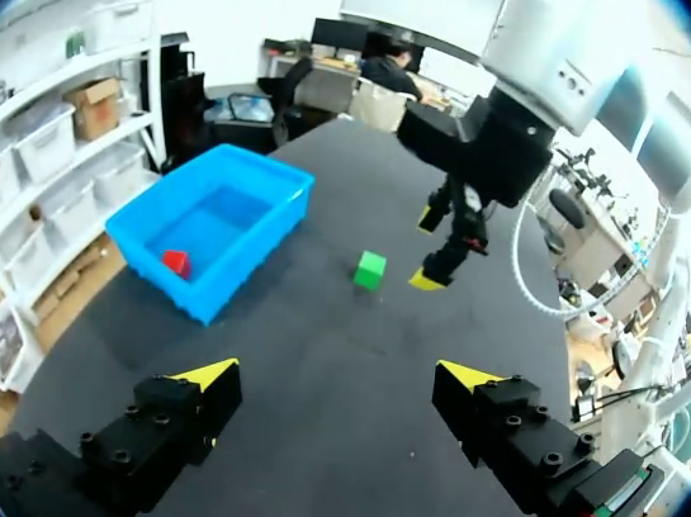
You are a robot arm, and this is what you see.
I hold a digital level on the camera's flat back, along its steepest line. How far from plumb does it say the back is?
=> About 45 degrees
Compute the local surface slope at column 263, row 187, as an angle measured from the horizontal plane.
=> About 90 degrees
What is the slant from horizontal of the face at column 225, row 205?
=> About 1 degree
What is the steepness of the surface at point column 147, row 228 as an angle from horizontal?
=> About 85 degrees
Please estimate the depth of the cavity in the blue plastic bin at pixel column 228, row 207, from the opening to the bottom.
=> About 6.9 cm
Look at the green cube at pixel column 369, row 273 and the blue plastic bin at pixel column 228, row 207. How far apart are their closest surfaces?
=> About 9.5 cm
